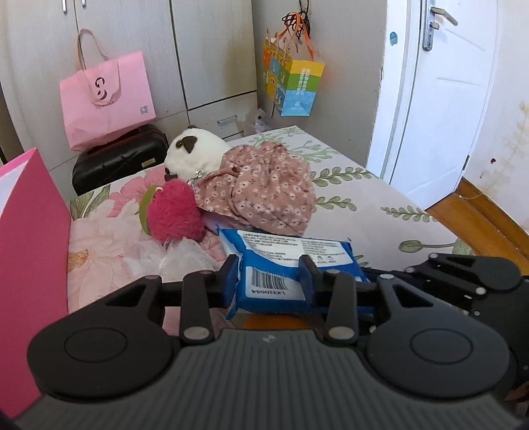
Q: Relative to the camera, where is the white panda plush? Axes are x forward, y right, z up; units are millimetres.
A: (243, -72, 56)
